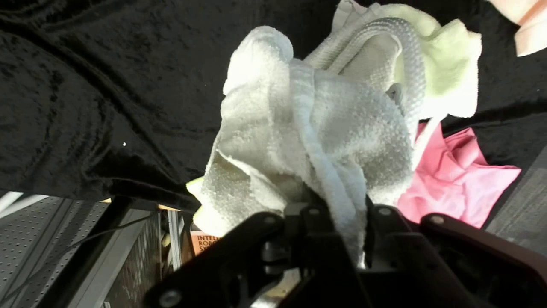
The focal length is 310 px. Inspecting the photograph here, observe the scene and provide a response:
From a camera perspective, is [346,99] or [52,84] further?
[52,84]

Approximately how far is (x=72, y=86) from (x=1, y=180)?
0.244 meters

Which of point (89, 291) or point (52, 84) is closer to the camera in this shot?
point (52, 84)

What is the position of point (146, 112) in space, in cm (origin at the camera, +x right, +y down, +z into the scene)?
(-17.8, -6.0, 43.4)

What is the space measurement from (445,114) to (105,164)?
481mm

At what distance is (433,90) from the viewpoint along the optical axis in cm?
32.3

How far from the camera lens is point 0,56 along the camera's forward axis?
0.402 meters

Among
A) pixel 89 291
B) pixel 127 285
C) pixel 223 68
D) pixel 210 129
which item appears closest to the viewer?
pixel 223 68

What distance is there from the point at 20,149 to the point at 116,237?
2.736ft

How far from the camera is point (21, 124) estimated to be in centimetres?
45.5

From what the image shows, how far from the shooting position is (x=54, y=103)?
434mm

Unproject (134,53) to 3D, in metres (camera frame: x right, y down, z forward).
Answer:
(-0.175, -0.127, 0.391)

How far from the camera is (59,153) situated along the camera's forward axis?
1.574 ft

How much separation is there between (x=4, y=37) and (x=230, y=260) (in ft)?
1.537

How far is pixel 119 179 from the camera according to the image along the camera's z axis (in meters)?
0.486

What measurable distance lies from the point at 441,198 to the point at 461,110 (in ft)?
0.449

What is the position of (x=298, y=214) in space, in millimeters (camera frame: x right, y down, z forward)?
(10, 25, 134)

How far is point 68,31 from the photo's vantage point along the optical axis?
38.0 cm

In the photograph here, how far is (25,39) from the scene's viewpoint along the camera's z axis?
38.8cm

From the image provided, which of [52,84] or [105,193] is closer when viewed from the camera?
[52,84]

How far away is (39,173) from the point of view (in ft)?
1.653

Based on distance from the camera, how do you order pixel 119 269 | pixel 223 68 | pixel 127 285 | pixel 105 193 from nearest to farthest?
pixel 223 68, pixel 105 193, pixel 119 269, pixel 127 285

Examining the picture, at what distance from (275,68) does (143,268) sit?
1.591m
